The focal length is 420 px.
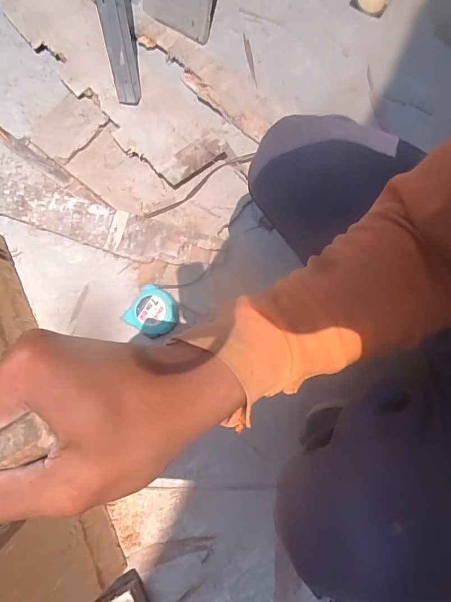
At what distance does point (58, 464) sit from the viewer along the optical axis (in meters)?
0.169

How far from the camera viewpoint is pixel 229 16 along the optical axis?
2.816ft

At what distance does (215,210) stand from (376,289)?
506mm

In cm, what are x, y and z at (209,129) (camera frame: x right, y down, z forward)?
(-2.9, -31.6, 76.8)

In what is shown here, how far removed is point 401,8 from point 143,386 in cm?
99.5

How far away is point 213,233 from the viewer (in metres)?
0.728

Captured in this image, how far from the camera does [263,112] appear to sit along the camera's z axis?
800mm

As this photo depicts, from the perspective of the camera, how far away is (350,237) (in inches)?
11.87

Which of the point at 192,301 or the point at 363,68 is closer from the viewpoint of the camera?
the point at 192,301

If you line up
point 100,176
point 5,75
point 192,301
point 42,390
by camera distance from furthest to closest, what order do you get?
1. point 5,75
2. point 100,176
3. point 192,301
4. point 42,390

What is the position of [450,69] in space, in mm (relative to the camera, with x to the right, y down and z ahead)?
(444, -457, 824)

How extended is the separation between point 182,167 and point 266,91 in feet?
0.777

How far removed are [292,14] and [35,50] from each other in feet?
1.831

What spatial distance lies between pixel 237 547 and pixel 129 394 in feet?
1.785

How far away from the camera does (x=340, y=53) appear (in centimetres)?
82.9

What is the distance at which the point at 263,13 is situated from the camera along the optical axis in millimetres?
861

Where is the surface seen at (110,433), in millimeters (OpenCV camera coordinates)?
(-47, 55, 172)

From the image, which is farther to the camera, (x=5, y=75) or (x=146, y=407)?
(x=5, y=75)

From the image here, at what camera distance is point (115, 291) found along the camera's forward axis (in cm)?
72.7

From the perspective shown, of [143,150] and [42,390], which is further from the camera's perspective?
[143,150]

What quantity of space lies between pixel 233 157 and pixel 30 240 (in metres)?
0.402

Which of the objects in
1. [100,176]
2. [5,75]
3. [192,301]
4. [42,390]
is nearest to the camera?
[42,390]

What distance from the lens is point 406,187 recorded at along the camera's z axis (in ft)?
0.993
